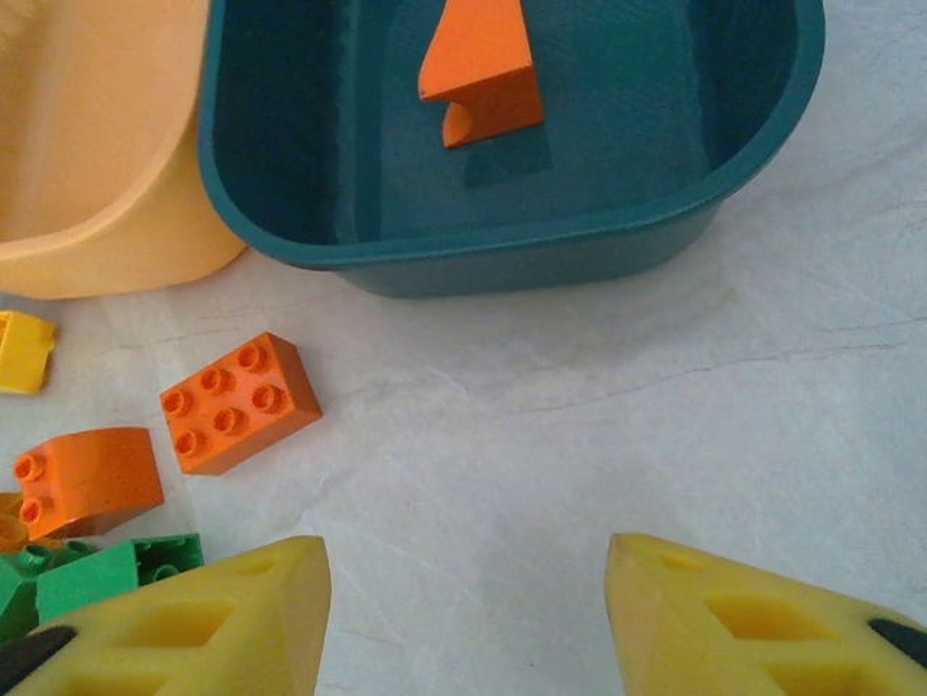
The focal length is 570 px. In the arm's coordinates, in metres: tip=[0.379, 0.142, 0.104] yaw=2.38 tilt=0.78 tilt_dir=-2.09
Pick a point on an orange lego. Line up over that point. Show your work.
Orange lego: at (249, 399)
Where the gripper would land: (534, 543)
Offset right in the picture ≈ -0.090 m
Offset up in the picture ≈ 0.047 m
Picture right, in the arm's axes = (cos(yaw), sin(yaw)) = (cos(2.38), sin(2.38)) = (-0.724, 0.690)
Picture up, in the arm's axes = (-sin(yaw), cos(yaw)) = (-0.690, -0.724)
Move = offset right * picture right + offset up * picture up = -0.090 * (-0.724, 0.690) + 0.047 * (-0.690, -0.724) = (0.033, -0.096) m
Goal = tip + move = (0.379, 0.142) + (0.033, -0.096) = (0.412, 0.046) m
Distance to move = sqrt(0.033^2 + (-0.096)^2) = 0.102 m
Lined up before the move (within 0.02 m)? 0.102 >= 0.02, so no
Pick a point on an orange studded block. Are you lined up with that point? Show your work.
Orange studded block: at (89, 482)
Where the gripper would land: (534, 543)
Offset right in the picture ≈ -0.153 m
Offset up in the picture ≈ 0.021 m
Picture right, in the arm's axes = (cos(yaw), sin(yaw)) = (cos(2.38), sin(2.38)) = (-0.724, 0.690)
Picture up, in the arm's axes = (-sin(yaw), cos(yaw)) = (-0.690, -0.724)
Move = offset right * picture right + offset up * picture up = -0.153 * (-0.724, 0.690) + 0.021 * (-0.690, -0.724) = (0.096, -0.121) m
Goal = tip + move = (0.379, 0.142) + (0.096, -0.121) = (0.475, 0.021) m
Distance to move = sqrt(0.096^2 + (-0.121)^2) = 0.154 m
Lined up (within 0.02 m)? 0.154 >= 0.02, so no
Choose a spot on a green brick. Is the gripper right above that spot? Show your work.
Green brick: at (133, 564)
Where the gripper would land: (534, 543)
Offset right in the picture ≈ -0.122 m
Offset up in the picture ≈ -0.006 m
Picture right, in the arm's axes = (cos(yaw), sin(yaw)) = (cos(2.38), sin(2.38)) = (-0.724, 0.690)
Picture up, in the arm's axes = (-sin(yaw), cos(yaw)) = (-0.690, -0.724)
Move = offset right * picture right + offset up * picture up = -0.122 * (-0.724, 0.690) + (-0.006) * (-0.690, -0.724) = (0.092, -0.080) m
Goal = tip + move = (0.379, 0.142) + (0.092, -0.080) = (0.471, 0.062) m
Distance to move = sqrt(0.092^2 + (-0.080)^2) = 0.122 m
Lined up (within 0.02 m)? 0.122 >= 0.02, so no
